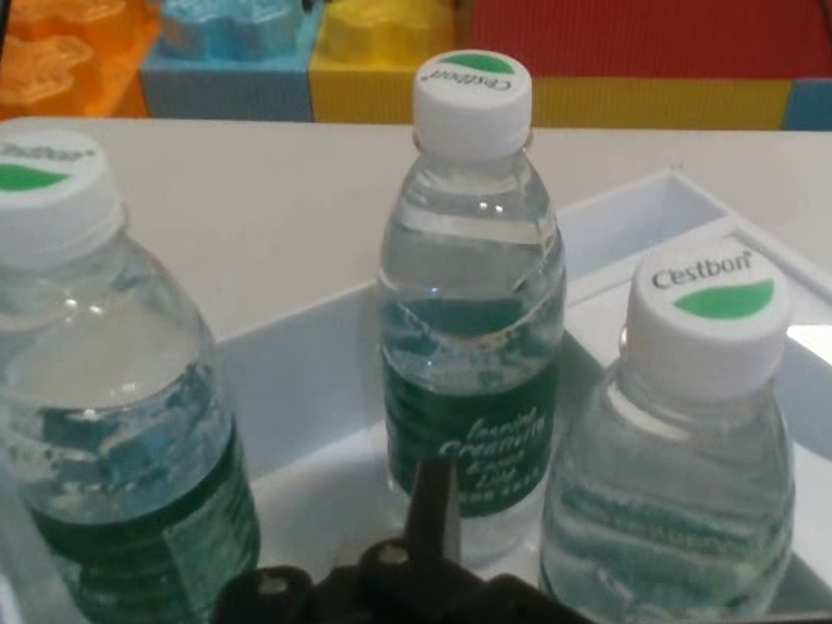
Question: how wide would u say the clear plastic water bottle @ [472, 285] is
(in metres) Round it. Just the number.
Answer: 0.06

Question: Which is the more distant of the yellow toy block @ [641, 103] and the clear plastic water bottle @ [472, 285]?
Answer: yellow toy block

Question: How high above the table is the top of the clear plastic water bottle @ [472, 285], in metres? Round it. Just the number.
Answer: 0.18

